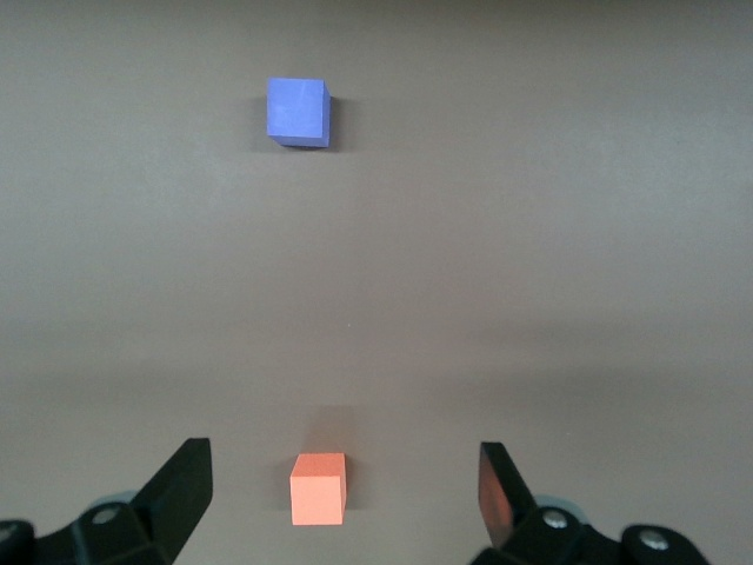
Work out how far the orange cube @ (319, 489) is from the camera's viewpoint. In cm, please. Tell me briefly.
54.0 cm, roughly.
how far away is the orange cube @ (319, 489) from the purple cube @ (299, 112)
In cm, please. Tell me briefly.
About 42.9 cm apart.
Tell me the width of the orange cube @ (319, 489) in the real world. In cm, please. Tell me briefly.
That'd be about 6.7 cm.
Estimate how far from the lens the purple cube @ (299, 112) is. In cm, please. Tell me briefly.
Roughly 47.6 cm from the viewpoint.
